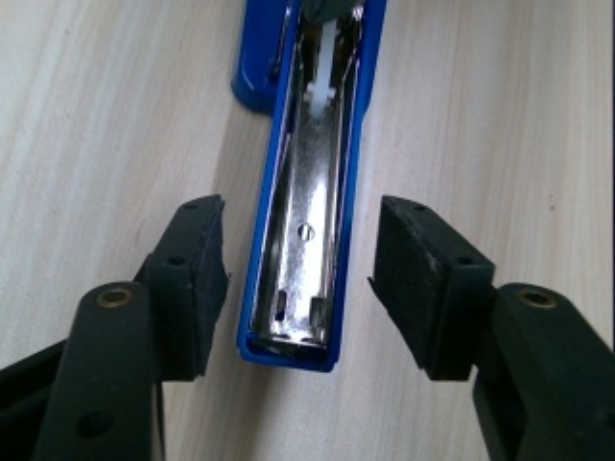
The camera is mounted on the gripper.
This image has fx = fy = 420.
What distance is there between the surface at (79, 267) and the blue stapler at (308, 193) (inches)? Approx. 2.9 in.
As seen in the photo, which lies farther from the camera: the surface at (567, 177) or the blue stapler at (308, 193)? The surface at (567, 177).
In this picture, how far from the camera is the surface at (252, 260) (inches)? Approx. 3.6 in.
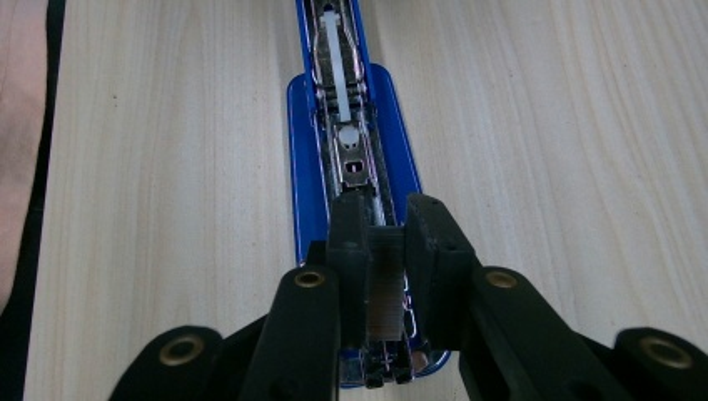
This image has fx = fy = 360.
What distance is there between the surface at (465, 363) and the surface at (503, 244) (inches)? Approx. 3.6 in.
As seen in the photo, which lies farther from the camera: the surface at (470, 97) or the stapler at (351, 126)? The surface at (470, 97).
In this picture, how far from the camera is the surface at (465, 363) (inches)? Approx. 2.9 in.
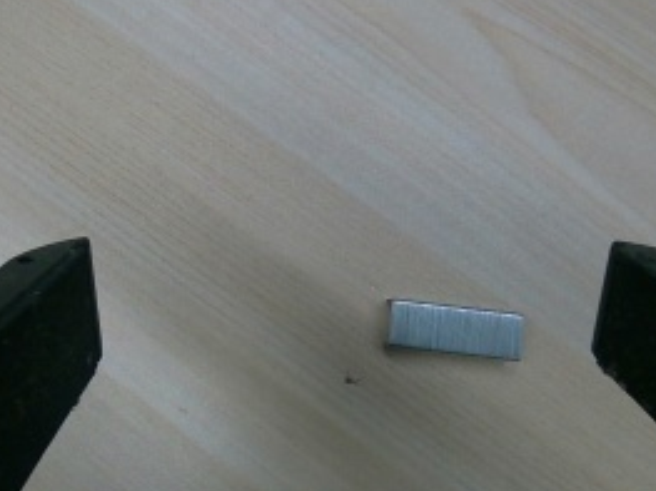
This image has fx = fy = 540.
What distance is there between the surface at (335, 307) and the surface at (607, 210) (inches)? Approx. 3.3 in.
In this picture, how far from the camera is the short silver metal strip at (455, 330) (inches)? Approx. 5.7 in.
